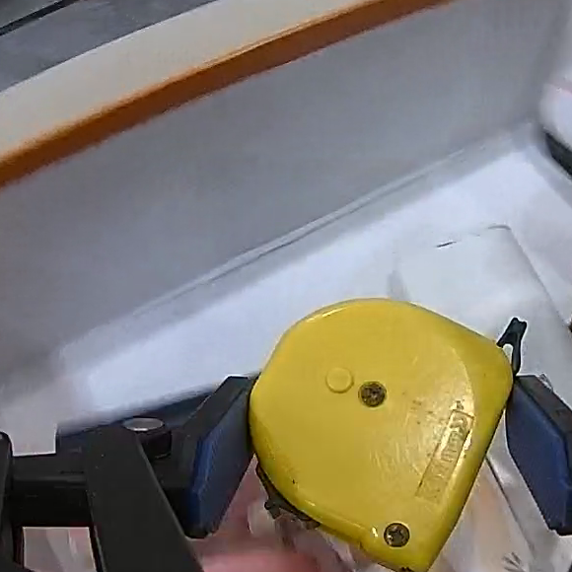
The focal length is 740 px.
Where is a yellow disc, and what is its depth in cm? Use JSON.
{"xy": [383, 456], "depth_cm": 12.1}
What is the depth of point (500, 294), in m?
0.277
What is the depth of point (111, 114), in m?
0.213
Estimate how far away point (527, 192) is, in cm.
33.4
